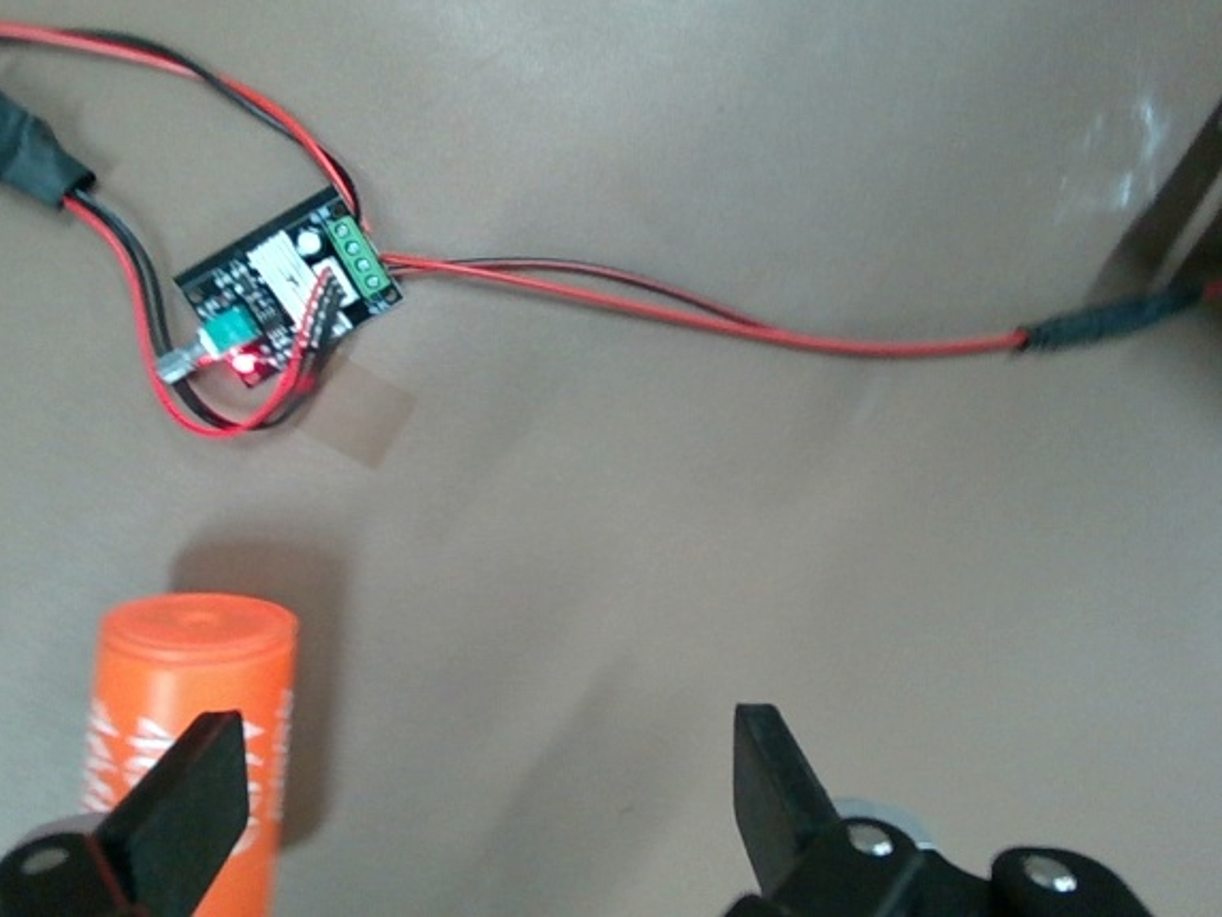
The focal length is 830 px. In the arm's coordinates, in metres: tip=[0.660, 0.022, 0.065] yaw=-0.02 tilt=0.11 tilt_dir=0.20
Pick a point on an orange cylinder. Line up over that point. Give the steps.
Orange cylinder: at (182, 655)
Spot straight below the gripper: (482, 614)
Error right in the image ≈ -0.071 m
Error up in the image ≈ 0.007 m, after correcting for the viewing angle (in raw pixels, the point is below the landing spot)
Image right, in the arm's axes = (cos(yaw), sin(yaw)) = (cos(-0.02), sin(-0.02)) = (1.000, -0.020)
Image up, in the arm's axes = (-sin(yaw), cos(yaw)) = (0.020, 1.000)
Move = error right × image right + error up × image up = -0.071 × (1.000, -0.020) + 0.007 × (0.020, 1.000) = (-0.071, 0.008) m
Goal = tip + move = (0.660, 0.022) + (-0.071, 0.008) = (0.589, 0.030) m
Length of the move = √((-0.071)² + 0.008²) = 0.071 m
Lined up already (within 0.02 m)? 0.071 ≥ 0.02, so no
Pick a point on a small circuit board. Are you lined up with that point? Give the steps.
Small circuit board: at (267, 276)
Spot straight below the gripper: (482, 614)
Error right in the image ≈ -0.055 m
Error up in the image ≈ 0.096 m
Image right, in the arm's axes = (cos(yaw), sin(yaw)) = (cos(-0.02), sin(-0.02)) = (1.000, -0.020)
Image up, in the arm's axes = (-sin(yaw), cos(yaw)) = (0.020, 1.000)
Move = error right × image right + error up × image up = -0.055 × (1.000, -0.020) + 0.096 × (0.020, 1.000) = (-0.053, 0.097) m
Goal = tip + move = (0.660, 0.022) + (-0.053, 0.097) = (0.607, 0.119) m
Length of the move = √((-0.053)² + 0.097²) = 0.111 m
Lined up (within 0.02 m)? 0.111 ≥ 0.02, so no
